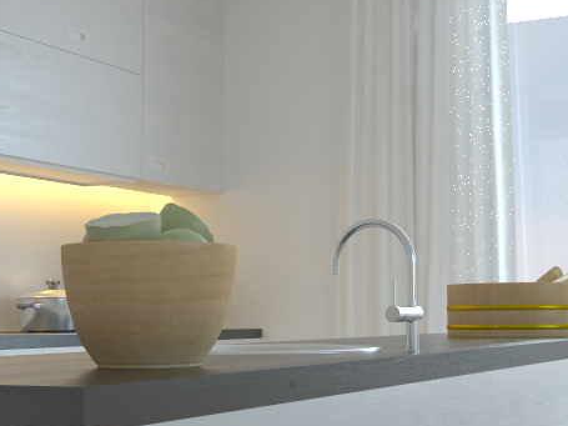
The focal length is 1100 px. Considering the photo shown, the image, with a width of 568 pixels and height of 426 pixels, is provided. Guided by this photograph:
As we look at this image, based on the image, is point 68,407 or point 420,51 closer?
point 68,407

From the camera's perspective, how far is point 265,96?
487 cm

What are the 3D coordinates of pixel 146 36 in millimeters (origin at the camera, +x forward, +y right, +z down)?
(4497, -551, -708)

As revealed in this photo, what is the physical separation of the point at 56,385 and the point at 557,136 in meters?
3.62

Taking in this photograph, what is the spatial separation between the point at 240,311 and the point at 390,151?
99 centimetres

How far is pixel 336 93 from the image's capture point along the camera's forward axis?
4709 mm

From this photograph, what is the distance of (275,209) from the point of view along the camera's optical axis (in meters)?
4.81

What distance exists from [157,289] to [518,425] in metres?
1.03

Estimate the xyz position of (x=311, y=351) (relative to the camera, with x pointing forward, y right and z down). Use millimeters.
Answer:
(1689, 42, 212)

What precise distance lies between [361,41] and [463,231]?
930 millimetres

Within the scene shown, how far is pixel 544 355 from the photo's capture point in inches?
86.3

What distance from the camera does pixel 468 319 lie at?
2.84 m

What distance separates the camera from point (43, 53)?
3.95 meters

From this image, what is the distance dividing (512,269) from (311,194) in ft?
3.13

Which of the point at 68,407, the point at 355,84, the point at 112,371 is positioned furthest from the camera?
the point at 355,84

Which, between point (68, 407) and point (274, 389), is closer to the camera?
point (68, 407)

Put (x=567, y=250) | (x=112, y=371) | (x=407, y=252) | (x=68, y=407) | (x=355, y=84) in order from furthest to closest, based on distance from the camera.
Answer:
(x=355, y=84), (x=567, y=250), (x=407, y=252), (x=112, y=371), (x=68, y=407)

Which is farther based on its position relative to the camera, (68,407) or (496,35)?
(496,35)

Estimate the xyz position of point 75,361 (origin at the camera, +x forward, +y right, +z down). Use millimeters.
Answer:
(1469, -274, 196)

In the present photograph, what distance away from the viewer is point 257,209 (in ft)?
15.9

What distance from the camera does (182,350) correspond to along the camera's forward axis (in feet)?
4.10

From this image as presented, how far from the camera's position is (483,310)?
2812mm

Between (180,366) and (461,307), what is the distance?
5.61 feet
